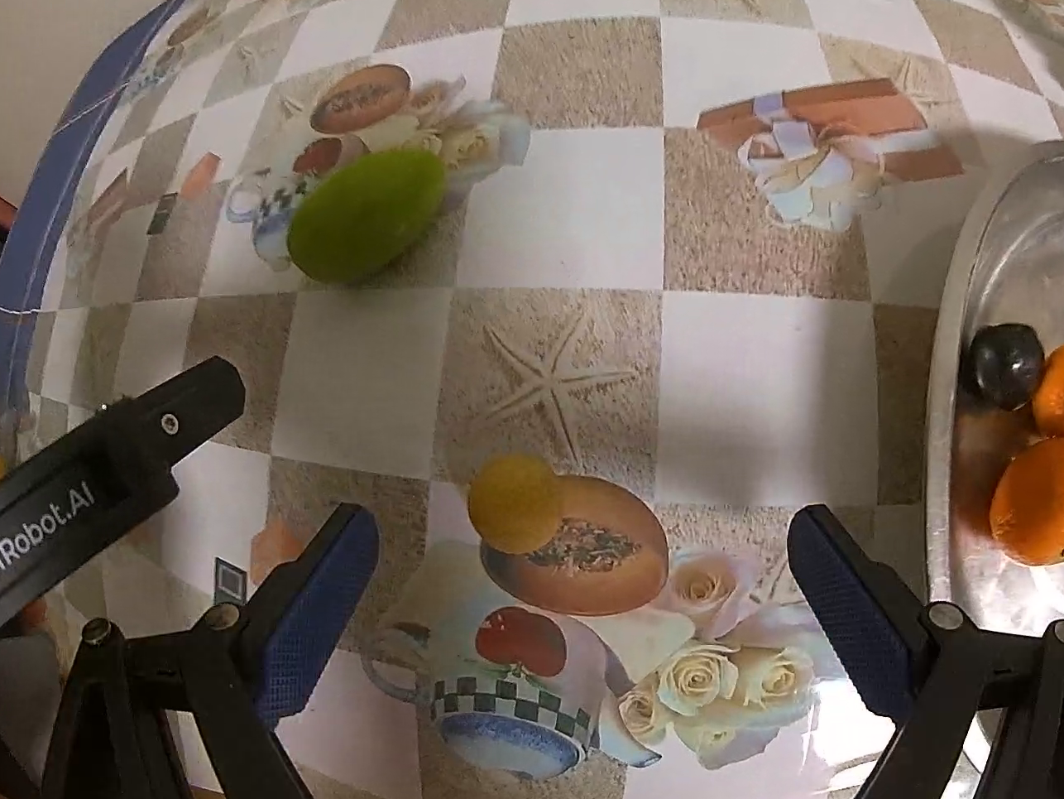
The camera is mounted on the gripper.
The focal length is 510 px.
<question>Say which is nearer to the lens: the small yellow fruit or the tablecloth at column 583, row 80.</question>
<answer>The small yellow fruit is the nearer one.</answer>
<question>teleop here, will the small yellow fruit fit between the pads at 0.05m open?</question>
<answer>Yes</answer>
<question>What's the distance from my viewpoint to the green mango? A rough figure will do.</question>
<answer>Approximately 0.14m.</answer>
